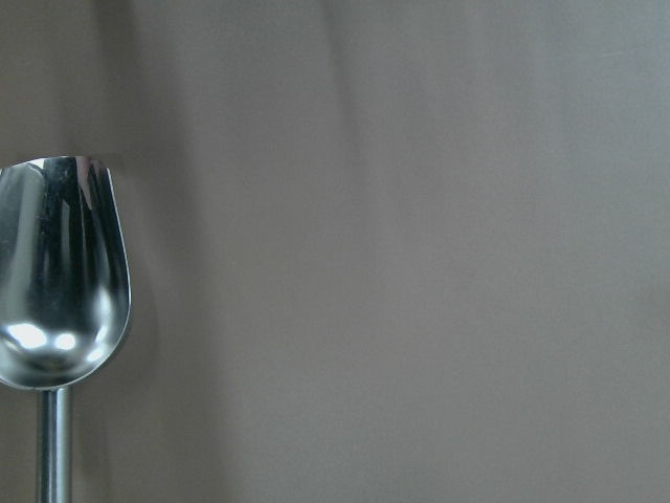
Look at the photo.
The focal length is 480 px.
Point x=236, y=26 is how far from the camera in millimeters? Return JSON. -> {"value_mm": 333}
So how far away from us is point x=629, y=22 in this picture in millimeters? Return JSON. -> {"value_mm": 351}
the depth at point x=86, y=430 in millimeters? Return JSON. -> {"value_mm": 335}
Where along the depth axis is point x=264, y=47, counting from the camera in millimeters? Return JSON. -> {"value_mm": 335}
Depth estimate for point x=472, y=411, please. [millimeters] Return JSON. -> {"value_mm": 352}
Guess how far point x=365, y=456 is from the lens. [millimeters] Return JSON. -> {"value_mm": 347}
